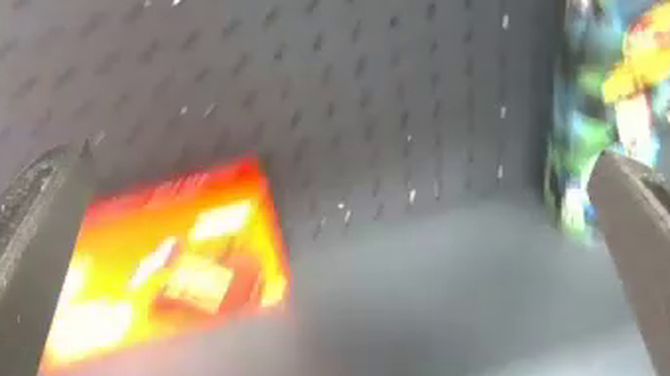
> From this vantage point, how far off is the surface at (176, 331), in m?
The camera is 0.441 m from the surface at (176, 331).
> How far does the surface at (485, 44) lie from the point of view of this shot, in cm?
The camera is 43.6 cm from the surface at (485, 44).
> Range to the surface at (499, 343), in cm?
Approximately 40.9 cm.
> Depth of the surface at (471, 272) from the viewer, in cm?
Depth: 46.2 cm.
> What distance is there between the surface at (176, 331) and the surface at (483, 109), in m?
Roughly 0.268 m in a straight line.
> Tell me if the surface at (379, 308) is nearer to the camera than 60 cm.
yes
